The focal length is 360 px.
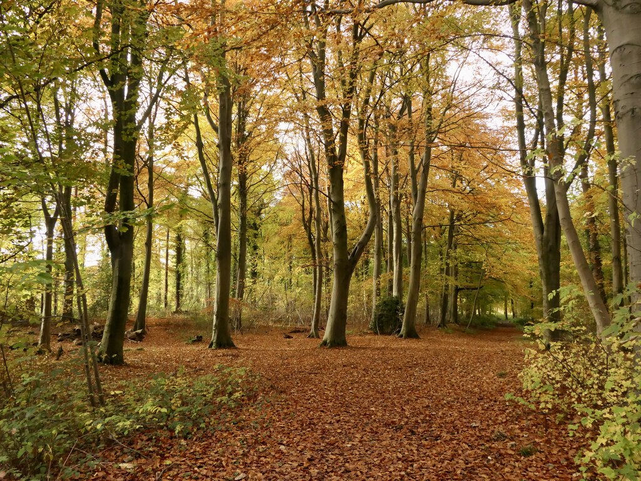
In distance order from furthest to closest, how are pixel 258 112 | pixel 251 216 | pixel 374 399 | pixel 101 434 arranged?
pixel 251 216 → pixel 258 112 → pixel 374 399 → pixel 101 434

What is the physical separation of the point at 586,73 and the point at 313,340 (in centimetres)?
1050

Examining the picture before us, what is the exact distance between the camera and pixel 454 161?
48.5 feet

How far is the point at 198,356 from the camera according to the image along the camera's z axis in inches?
332

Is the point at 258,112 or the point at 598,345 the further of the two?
the point at 258,112

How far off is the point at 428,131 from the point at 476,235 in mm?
8229

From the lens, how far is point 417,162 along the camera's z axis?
14539 millimetres

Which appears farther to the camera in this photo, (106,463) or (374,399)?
(374,399)

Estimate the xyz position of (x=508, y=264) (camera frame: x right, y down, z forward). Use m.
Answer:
(8.95, 1.15, 17.25)

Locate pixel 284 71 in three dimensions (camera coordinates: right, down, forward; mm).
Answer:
(-727, -3406, 7320)

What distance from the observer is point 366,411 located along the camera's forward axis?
4648mm

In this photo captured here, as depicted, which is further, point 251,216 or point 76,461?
point 251,216

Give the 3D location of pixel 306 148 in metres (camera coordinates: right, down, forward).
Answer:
(-0.54, -3.56, 13.98)

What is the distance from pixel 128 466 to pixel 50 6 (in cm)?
605

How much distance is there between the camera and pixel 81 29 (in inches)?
236

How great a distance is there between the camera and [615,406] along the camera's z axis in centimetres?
298

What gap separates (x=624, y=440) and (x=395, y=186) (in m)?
12.5

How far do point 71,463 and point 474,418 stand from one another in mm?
4196

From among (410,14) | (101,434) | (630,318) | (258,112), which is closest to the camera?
(630,318)

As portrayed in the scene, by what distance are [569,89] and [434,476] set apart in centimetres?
735

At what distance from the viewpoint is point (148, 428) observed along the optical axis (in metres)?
4.05

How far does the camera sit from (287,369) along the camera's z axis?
676 cm

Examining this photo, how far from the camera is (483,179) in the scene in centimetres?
1412
